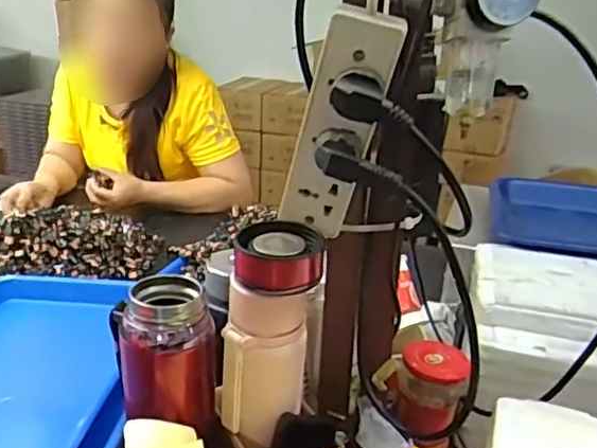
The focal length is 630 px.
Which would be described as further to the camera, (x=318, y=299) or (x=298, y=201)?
(x=318, y=299)

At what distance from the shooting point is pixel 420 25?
0.462 meters

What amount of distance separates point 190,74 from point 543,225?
0.746 metres

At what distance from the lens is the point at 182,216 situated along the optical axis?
1.349m

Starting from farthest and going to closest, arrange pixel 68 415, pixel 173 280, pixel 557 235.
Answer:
pixel 557 235
pixel 68 415
pixel 173 280

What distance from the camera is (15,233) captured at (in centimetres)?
96.8

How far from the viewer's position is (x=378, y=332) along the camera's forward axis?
0.573 m

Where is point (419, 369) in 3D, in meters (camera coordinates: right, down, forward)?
(0.119, 0.144, 0.629)

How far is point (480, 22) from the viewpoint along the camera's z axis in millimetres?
448

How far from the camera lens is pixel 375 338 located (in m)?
0.576

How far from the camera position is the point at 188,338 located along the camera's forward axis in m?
0.507

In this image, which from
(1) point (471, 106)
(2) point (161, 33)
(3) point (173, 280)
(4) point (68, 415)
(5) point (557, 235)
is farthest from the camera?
(2) point (161, 33)

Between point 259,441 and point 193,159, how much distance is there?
0.901 meters

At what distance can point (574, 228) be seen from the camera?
901 mm

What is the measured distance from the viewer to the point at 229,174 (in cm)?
134.5

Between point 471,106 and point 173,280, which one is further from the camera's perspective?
point 173,280

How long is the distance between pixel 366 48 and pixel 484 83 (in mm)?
90

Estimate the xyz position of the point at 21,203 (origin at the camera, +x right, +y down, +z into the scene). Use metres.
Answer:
(-0.543, -0.040, 1.198)

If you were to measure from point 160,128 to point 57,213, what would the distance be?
0.346 meters

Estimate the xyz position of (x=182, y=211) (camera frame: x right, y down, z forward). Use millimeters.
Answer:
(-248, -27, 1335)

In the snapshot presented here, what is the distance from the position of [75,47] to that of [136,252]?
0.521m

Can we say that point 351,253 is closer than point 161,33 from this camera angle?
Yes

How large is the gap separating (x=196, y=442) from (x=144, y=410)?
0.184ft
